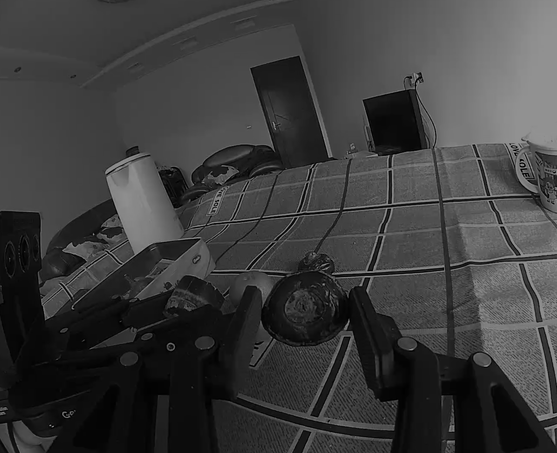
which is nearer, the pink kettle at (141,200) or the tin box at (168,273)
The tin box
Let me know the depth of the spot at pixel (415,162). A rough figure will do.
38 centimeters
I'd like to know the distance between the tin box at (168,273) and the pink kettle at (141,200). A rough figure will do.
28 centimeters
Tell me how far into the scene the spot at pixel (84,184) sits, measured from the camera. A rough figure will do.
288 centimeters
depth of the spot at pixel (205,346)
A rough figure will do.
8 centimeters
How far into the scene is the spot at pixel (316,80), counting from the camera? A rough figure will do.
376 centimeters
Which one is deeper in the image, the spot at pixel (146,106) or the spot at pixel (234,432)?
The spot at pixel (146,106)
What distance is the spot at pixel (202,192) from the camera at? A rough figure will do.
347 centimeters
